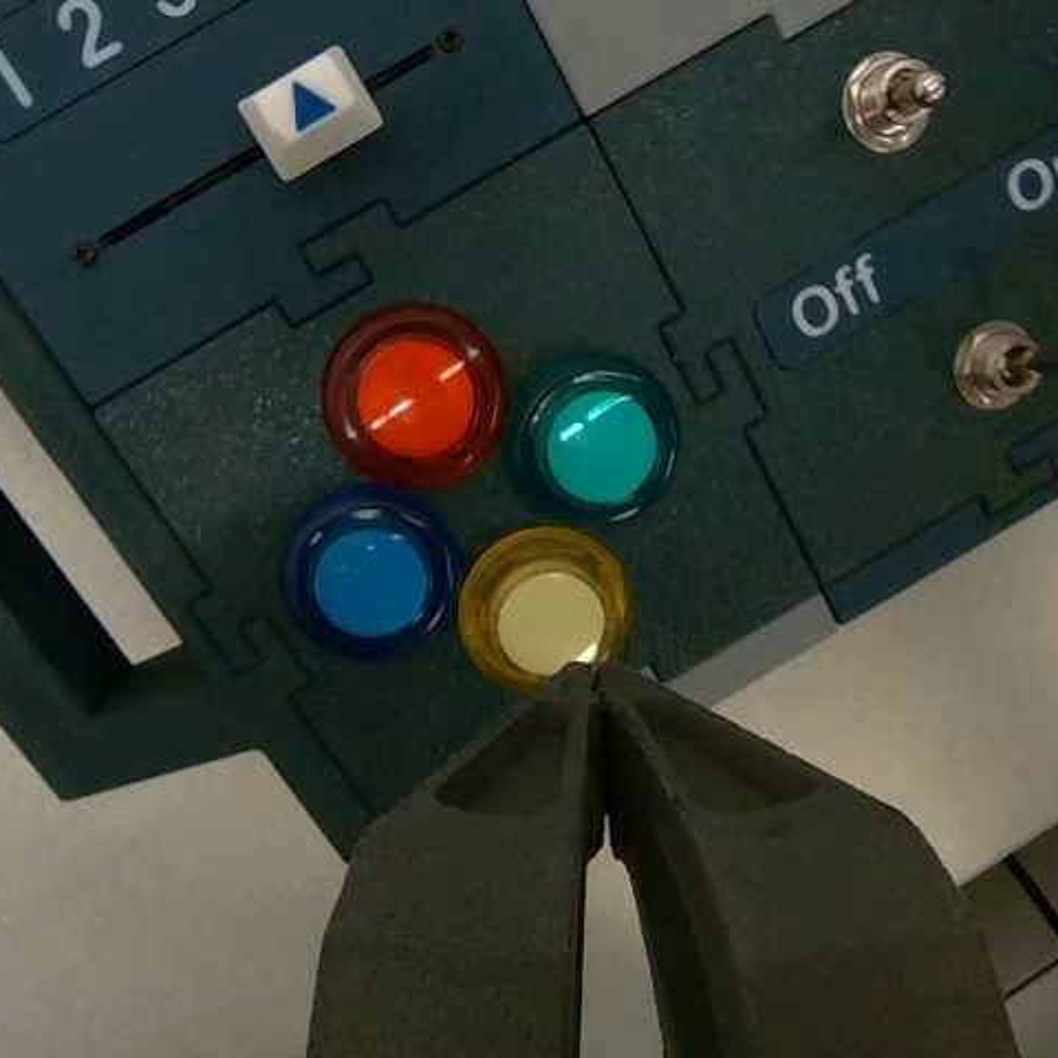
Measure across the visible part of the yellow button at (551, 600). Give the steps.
True size ≈ 3.3 cm
Opposite edges: (461, 636), (625, 571)
Size in pixels = √((625 − 461)² + (636 − 571)²) = 176 px
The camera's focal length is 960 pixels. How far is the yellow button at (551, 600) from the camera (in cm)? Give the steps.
Distance = focal length × true size ÷ size in pixels = 960 × 3.3 ÷ 176 = 18.0 cm
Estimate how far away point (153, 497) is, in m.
0.17
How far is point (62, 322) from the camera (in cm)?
15.8
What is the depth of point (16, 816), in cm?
26.6
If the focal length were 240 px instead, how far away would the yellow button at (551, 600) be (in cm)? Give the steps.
Distance = focal length × true size ÷ size in pixels = 240 × 3.3 ÷ 176 = 4.5 cm
